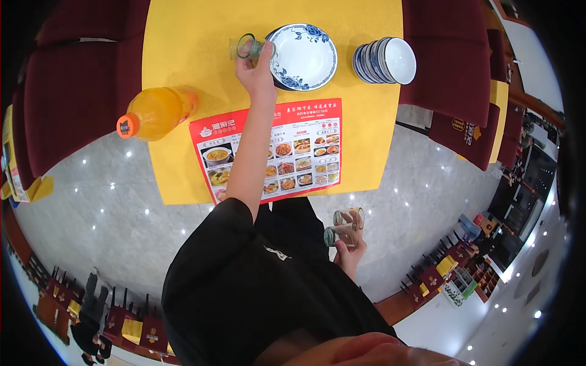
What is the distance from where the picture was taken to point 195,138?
449 millimetres

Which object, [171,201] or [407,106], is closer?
[171,201]

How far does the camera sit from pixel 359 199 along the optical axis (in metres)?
1.63

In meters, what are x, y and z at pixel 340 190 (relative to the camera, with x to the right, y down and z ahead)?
(0.191, 0.045, 0.638)

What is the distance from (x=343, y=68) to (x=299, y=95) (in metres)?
0.15

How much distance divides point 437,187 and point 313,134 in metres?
2.33

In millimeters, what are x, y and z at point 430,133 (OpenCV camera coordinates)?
(1009, -309, 999)

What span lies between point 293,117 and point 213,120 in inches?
8.34

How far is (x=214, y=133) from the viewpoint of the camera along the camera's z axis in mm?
455

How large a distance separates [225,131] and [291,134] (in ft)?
0.58

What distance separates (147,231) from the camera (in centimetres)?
123.1

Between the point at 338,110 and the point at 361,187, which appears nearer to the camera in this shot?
the point at 338,110

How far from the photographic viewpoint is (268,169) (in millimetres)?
543

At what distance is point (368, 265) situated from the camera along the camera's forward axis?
2278 mm

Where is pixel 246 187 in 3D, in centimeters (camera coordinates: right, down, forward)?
(-8.0, 2.0, 37.5)

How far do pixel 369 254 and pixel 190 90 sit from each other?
2496 mm

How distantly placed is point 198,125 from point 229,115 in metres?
0.09

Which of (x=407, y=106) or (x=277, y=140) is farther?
(x=407, y=106)

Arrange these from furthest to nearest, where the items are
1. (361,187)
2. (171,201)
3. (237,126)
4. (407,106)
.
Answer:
(407,106)
(361,187)
(171,201)
(237,126)

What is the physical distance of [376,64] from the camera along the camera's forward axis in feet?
1.08

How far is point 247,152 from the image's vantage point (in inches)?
14.59

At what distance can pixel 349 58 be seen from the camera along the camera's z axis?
0.43 meters

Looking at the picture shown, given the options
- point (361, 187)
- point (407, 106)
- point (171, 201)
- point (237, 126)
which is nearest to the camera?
point (237, 126)
